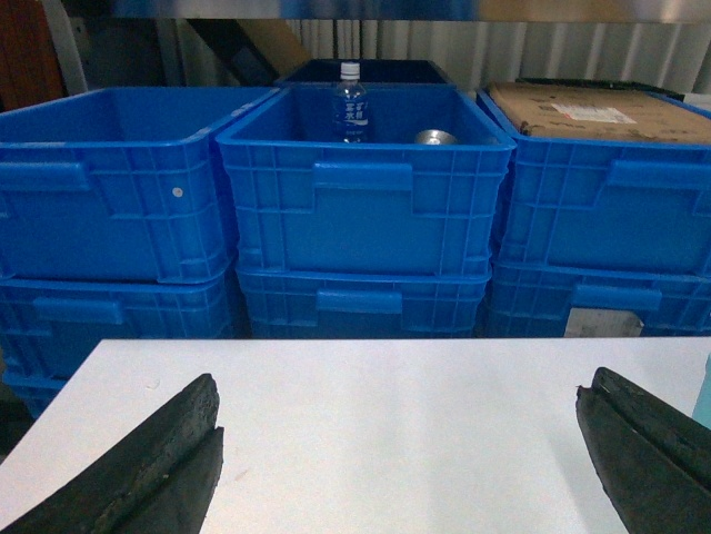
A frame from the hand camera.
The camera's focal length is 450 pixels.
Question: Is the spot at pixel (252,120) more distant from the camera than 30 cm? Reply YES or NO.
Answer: YES

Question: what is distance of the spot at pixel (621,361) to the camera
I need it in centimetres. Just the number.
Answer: 48.6

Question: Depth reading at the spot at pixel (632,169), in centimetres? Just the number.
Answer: 47.5

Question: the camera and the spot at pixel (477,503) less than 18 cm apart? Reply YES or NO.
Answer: NO

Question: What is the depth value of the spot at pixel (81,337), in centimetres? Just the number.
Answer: 54.9

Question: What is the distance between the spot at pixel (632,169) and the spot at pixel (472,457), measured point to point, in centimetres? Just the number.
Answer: 34.4

